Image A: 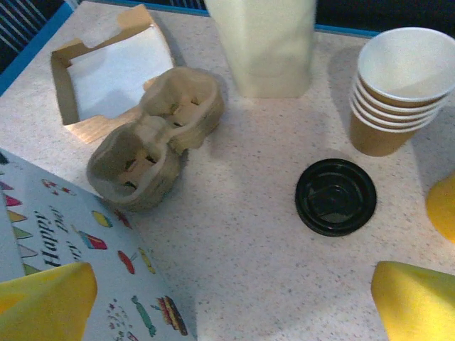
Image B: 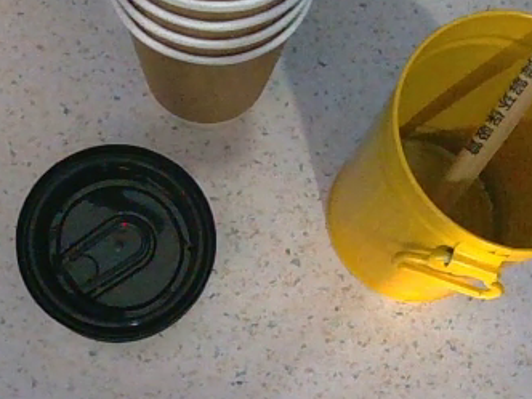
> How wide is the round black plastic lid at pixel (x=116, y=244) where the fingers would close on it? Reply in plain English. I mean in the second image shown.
roughly 3.5 in
